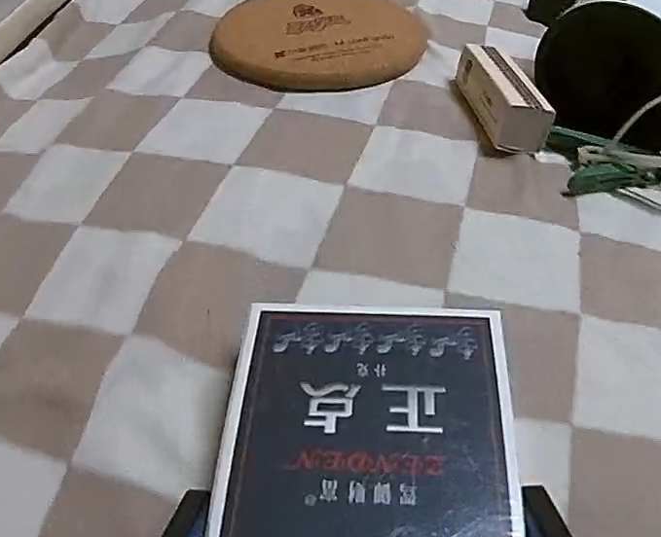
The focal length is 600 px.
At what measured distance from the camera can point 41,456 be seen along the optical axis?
0.131 m

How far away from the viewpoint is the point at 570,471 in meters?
0.129

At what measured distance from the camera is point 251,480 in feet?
0.359

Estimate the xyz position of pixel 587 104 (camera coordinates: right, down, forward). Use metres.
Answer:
(0.102, -0.069, 0.221)

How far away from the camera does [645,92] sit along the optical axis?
0.205 m

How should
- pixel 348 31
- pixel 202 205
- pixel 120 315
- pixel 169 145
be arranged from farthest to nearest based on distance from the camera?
pixel 348 31, pixel 169 145, pixel 202 205, pixel 120 315

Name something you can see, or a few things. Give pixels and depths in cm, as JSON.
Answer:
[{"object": "dark book", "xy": [366, 459], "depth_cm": 11.1}]

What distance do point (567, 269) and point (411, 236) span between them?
0.161ft

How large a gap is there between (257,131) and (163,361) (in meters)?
0.101

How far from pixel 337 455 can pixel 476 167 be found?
0.128 metres

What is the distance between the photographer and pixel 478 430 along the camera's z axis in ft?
0.372

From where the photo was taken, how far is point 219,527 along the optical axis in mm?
102

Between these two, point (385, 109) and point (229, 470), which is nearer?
point (229, 470)

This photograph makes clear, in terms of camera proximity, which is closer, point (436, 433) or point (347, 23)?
point (436, 433)

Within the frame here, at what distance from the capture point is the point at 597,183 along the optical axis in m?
0.200

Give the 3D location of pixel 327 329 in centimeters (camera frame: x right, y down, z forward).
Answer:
(-0.1, 1.4, 13.7)

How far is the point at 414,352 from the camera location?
0.425ft

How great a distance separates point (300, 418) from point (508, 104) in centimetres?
13.5
